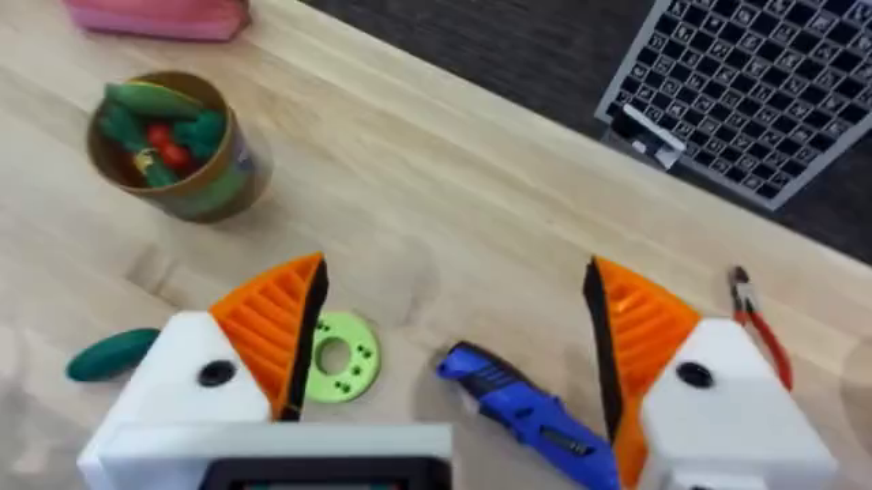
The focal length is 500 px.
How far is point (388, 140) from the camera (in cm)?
59.6
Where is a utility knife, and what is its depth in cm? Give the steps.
Position in the image: (525, 417)
Endpoints: (518, 441), (551, 395)
Apparent span = √((551 − 518)² + (441 − 395)²) = 57 px
Physical span ≈ 5.2 cm
Depth = focal length × physical span ÷ apparent span = 500 × 5.2 ÷ 57 = 45.6 cm
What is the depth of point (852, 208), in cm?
151.1
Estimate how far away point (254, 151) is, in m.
0.589
